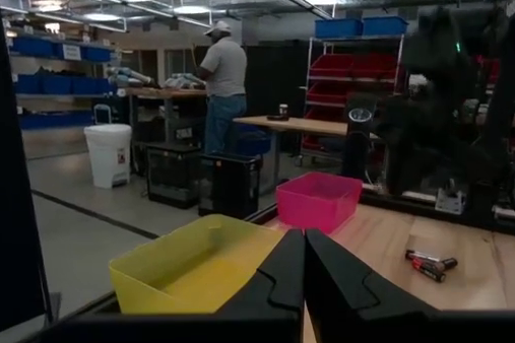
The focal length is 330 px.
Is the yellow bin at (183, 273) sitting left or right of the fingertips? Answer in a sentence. To center on the yellow bin at (183, 273), the arm must translate left.
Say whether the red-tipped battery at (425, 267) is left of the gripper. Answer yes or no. no
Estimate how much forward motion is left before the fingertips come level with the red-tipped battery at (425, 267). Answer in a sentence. To be level with the red-tipped battery at (425, 267), the gripper must still advance 12.4 in.
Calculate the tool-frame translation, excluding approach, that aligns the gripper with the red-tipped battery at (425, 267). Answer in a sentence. In the end effector's frame, pointing the fingers straight at the red-tipped battery at (425, 267) calls for a shift of 8.2 in to the right and 8.7 in down.
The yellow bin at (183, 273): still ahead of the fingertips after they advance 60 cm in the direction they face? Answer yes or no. no
